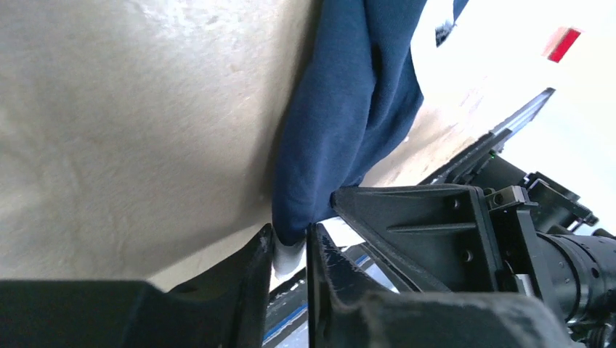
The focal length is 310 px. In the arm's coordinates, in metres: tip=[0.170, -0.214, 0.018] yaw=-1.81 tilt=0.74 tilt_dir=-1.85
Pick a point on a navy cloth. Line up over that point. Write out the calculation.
Navy cloth: pixel (358, 98)
Going straight down, the gripper lands at: (296, 229)
Gap right in the image ≈ 0.035 m
Gap up in the image ≈ 0.057 m
Image right, in the arm's axes = (cos(yaw), sin(yaw)) = (cos(-1.81), sin(-1.81)) = (-0.237, -0.972)
Image up, in the arm's axes = (-sin(yaw), cos(yaw)) = (0.972, -0.237)
Move = gap right · image right + gap up · image up = 0.035 · (-0.237, -0.972) + 0.057 · (0.972, -0.237) = (0.047, -0.048) m
Target = tip + move = (0.170, -0.214) + (0.047, -0.048) = (0.217, -0.262) m
Length of the move = √(0.047² + (-0.048)²) = 0.067 m
Lined up before the move (within 0.02 m)? 0.067 ≥ 0.02, so no
